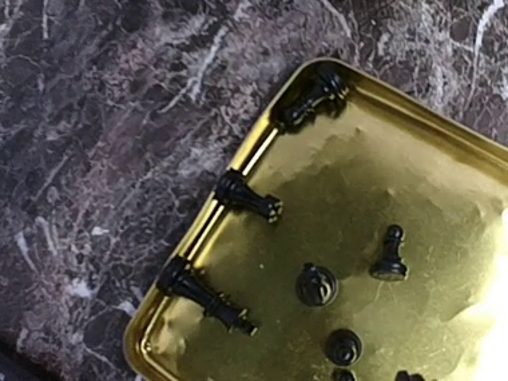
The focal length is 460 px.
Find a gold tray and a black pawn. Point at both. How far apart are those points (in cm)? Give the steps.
Gold tray: pixel (505, 247), depth ≈ 19.6 cm
Black pawn: pixel (389, 268), depth ≈ 18.4 cm
Gap across the image ≈ 5.9 cm
Depth gap = 19.6 - 18.4 = 1.2 cm
Distance = sqrt(gap across the image^2 + depth gap^2) = sqrt(5.9^2 + 1.2^2) = 6.0 cm
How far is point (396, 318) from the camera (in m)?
0.19
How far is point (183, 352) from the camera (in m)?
0.19
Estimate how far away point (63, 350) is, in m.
0.19
